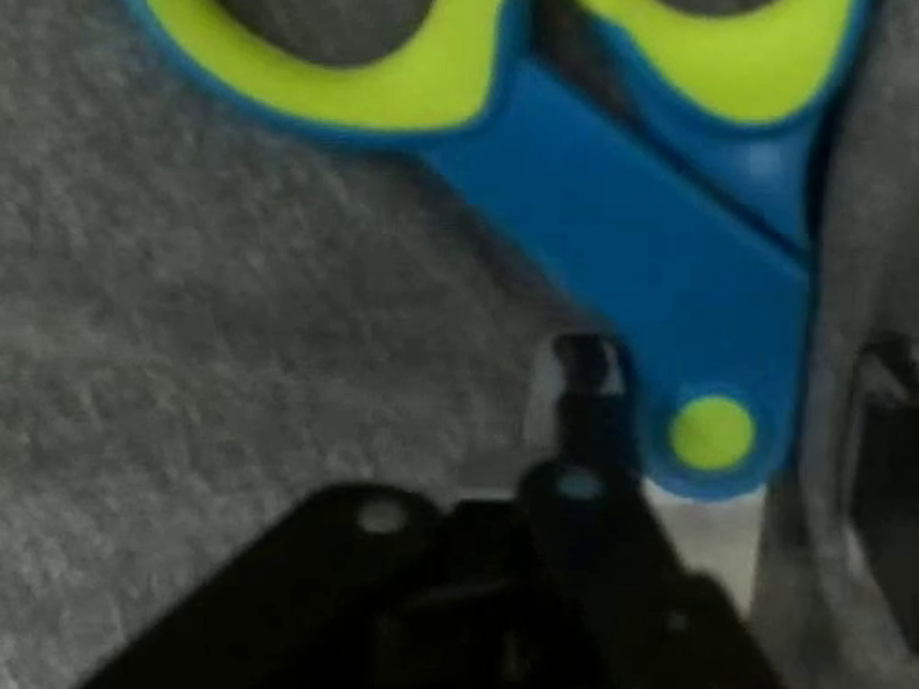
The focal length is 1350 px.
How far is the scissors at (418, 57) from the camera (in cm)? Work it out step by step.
Physical size ≈ 7.6 cm
Endpoints: (170, 57), (853, 57)
Size in pixels = 853 - 170 = 683 px
Depth = focal length · physical size / size in pixels = 1350 · 7.6 / 683 = 15.0 cm
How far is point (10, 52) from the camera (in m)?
0.159
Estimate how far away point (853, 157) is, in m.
0.158
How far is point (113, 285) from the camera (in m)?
0.169
